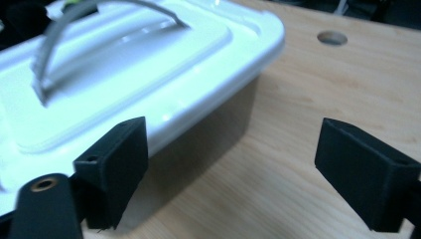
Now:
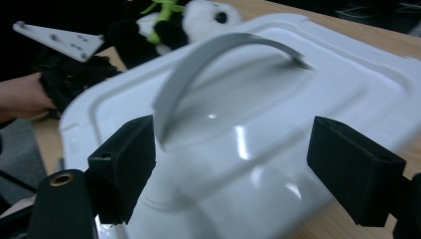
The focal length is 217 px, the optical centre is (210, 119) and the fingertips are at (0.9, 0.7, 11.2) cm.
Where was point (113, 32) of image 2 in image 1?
[16, 15]
